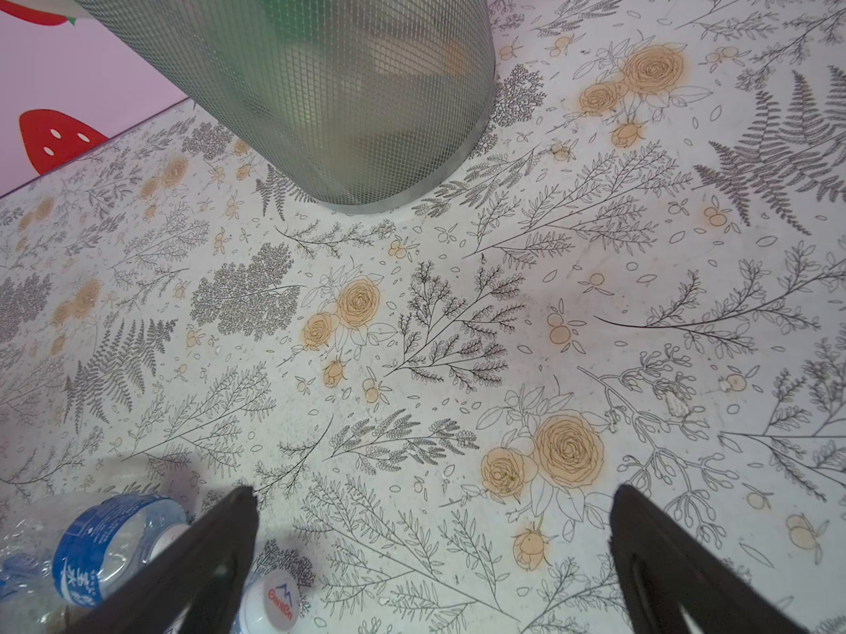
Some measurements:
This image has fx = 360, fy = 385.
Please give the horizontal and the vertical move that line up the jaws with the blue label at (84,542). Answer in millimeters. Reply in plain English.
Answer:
Adjust 229 mm left and 148 mm down.
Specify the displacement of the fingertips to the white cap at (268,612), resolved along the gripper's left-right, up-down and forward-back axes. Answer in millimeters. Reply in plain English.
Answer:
96 mm left, 154 mm down and 50 mm forward to get there.
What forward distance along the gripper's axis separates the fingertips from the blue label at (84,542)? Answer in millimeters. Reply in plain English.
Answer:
Estimated 82 mm.
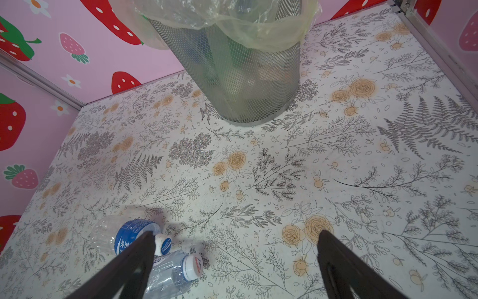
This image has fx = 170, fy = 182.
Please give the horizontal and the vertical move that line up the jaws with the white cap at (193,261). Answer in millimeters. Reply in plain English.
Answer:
Adjust 67 mm left and 172 mm down.
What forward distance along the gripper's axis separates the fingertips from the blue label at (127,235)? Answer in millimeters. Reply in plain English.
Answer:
Estimated 133 mm.
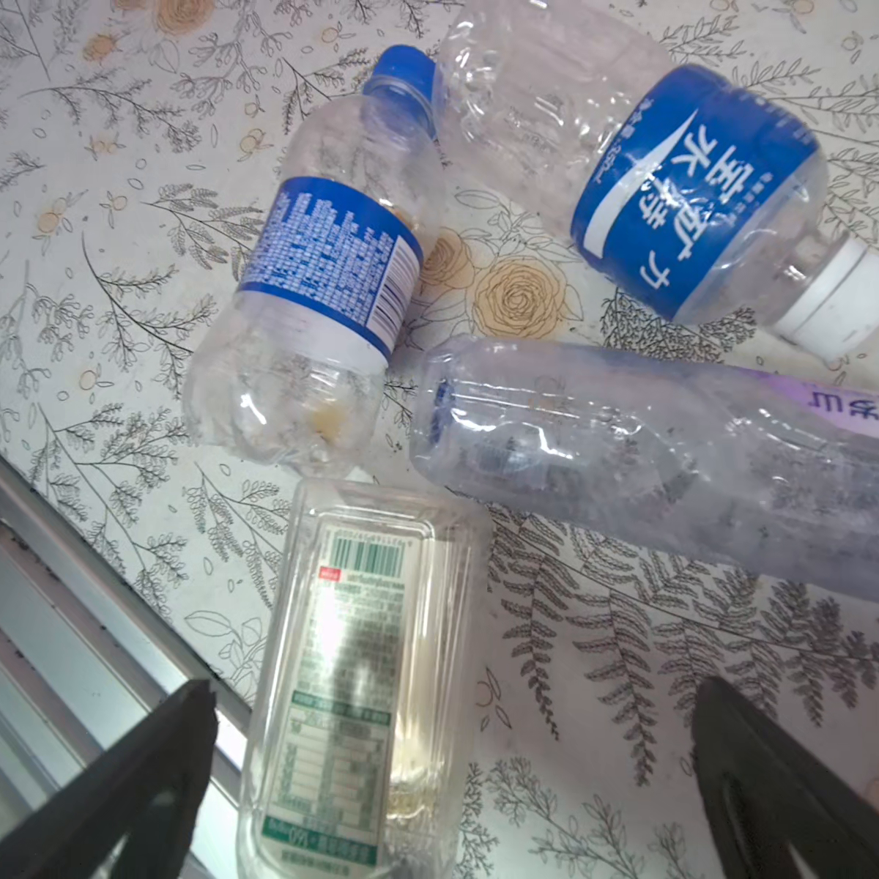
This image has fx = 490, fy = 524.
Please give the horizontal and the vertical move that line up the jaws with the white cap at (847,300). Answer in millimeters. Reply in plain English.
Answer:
Adjust 111 mm right and 56 mm up.
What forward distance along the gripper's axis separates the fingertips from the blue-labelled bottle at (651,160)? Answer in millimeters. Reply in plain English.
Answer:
Estimated 100 mm.
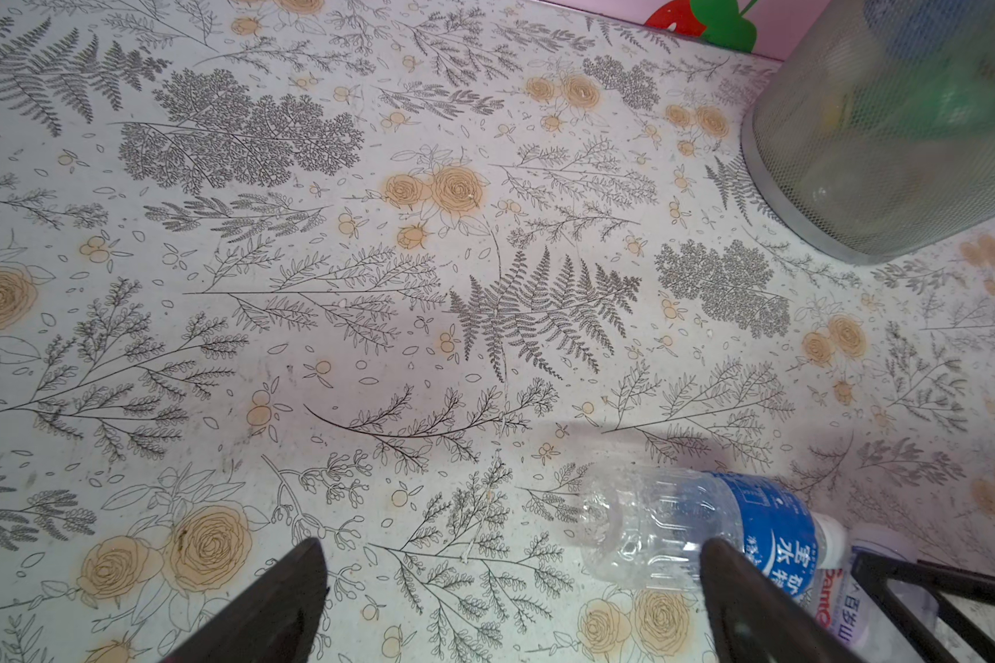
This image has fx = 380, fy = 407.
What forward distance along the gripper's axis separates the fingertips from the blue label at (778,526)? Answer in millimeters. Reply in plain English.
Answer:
Estimated 76 mm.
